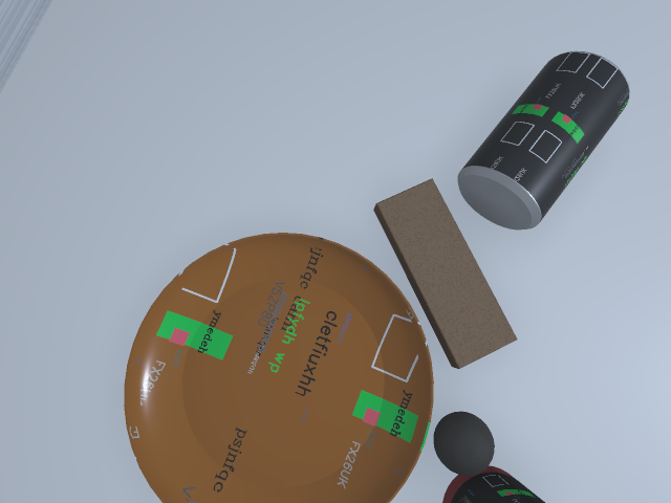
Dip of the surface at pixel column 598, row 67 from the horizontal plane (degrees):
8°
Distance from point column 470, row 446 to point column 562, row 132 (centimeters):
21.3 cm
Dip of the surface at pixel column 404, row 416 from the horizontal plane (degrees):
31°
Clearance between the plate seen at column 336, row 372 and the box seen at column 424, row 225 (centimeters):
1.4 cm
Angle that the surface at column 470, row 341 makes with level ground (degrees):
0°
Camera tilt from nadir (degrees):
10°
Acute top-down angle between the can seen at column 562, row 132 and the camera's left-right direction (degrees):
51°
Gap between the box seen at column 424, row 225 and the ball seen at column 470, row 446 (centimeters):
2.8 cm
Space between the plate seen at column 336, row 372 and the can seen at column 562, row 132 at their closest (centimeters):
8.9 cm
